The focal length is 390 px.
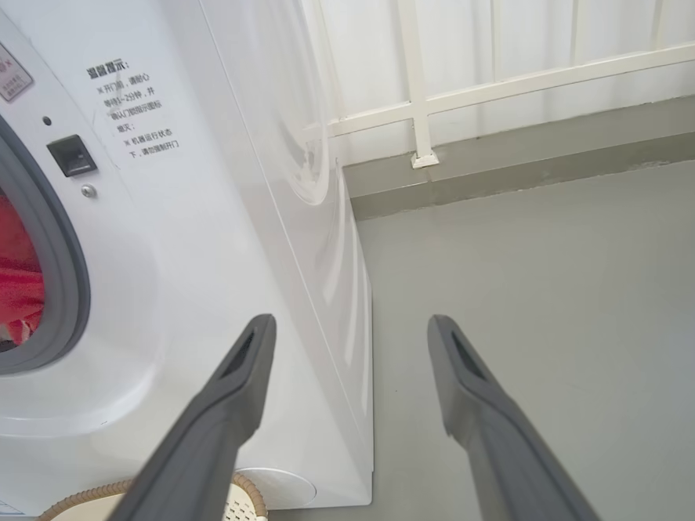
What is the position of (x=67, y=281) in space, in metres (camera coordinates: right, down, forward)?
(-0.208, 0.016, 0.279)

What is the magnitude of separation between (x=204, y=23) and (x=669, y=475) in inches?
23.31

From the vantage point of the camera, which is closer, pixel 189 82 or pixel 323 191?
pixel 189 82

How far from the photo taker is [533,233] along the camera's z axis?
81.2cm

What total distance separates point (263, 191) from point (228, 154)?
1.77 inches

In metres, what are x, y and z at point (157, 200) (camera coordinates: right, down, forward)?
(-0.109, -0.034, 0.218)

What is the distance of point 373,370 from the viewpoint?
614 mm

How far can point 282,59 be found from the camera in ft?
1.165

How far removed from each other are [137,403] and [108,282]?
0.414 feet

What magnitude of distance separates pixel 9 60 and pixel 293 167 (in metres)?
0.195

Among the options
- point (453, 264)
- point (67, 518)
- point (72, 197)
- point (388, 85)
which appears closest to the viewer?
point (72, 197)

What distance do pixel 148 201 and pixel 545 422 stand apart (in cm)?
51.5

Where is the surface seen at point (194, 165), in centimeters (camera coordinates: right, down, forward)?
(-8.2, -5.1, 20.5)

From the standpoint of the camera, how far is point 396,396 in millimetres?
574

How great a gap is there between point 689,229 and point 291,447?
2.631ft

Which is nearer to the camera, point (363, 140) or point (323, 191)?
point (323, 191)

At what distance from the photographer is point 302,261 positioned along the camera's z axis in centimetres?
31.6

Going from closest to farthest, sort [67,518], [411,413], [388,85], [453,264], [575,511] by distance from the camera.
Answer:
[575,511] < [67,518] < [411,413] < [453,264] < [388,85]

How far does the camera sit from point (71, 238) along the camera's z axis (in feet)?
0.850

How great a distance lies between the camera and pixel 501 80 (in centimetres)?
97.4

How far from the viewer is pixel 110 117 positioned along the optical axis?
0.632 feet

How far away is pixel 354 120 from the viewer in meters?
0.971
